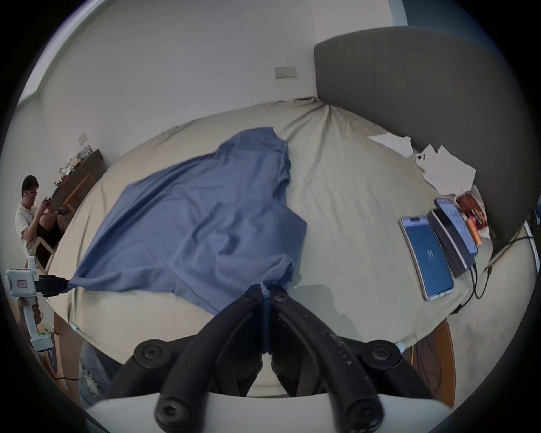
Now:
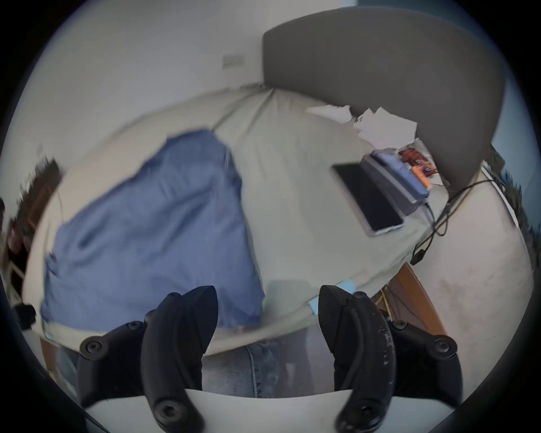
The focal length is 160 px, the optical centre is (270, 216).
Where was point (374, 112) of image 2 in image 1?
[436, 150]
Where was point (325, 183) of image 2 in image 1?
[395, 241]
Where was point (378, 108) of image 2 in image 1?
[440, 146]
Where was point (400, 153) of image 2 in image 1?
[458, 201]
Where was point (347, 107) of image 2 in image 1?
[407, 139]
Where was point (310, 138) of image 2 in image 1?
[379, 179]
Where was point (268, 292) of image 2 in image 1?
hidden
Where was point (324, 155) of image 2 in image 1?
[394, 205]
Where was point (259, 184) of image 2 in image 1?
[336, 237]
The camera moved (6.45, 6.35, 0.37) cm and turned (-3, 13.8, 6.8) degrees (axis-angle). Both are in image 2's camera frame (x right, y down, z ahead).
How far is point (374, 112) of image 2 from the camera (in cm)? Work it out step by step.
Same point in image 1: (436, 150)
Lens distortion: too large to triangulate
Depth by eye ≈ 39.6 cm
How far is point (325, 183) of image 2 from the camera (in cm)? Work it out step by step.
Same point in image 1: (395, 241)
Lens distortion: too large to triangulate
Depth by eye ≈ 25.7 cm
